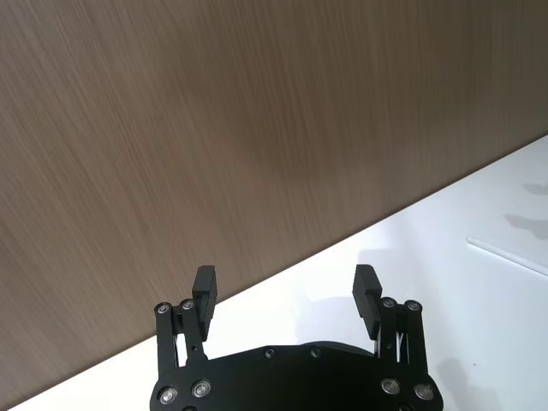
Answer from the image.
[request] what's the real distance the point at (332, 42) to the straw at (509, 254)
Use a full sentence.
[reply] The Euclidean distance from the point at (332, 42) to the straw at (509, 254) measures 11.9 inches.
[request] what is distance of the straw at (509, 254) to the camera
Tell me briefly.
[reply] The scene depth at the straw at (509, 254) is 14.1 inches.
[request] Estimate how far from the lens the point at (346, 388) is. Tell me briefly.
[reply] The depth of the point at (346, 388) is 4.5 inches.
[request] Quick one: depth of the point at (476, 360)? Use a full sentence.
[reply] The distance between the lens and the point at (476, 360) is 10.5 inches.
[request] whats closer to the camera the point at (497, 85) or the point at (332, 42)
Use a full sentence.
[reply] In this photo, of the point at (497, 85) and the point at (332, 42), the one closer to the camera is the point at (332, 42).
[request] I'm trying to figure out if the point at (81, 89) or the point at (299, 281) is closer to the camera. Which? Use a full sentence.
[reply] For the point at (81, 89) versus the point at (299, 281), closer to the camera is the point at (81, 89).
[request] how far away is the point at (468, 295) from the camera in this shot
Use a full sentence.
[reply] Along the camera's viewing axis, the point at (468, 295) is 12.8 inches out.
[request] need distance the point at (346, 388) to the point at (81, 89)
Use a full sentence.
[reply] The point at (81, 89) lies at a distance from the point at (346, 388) of about 12.3 inches.
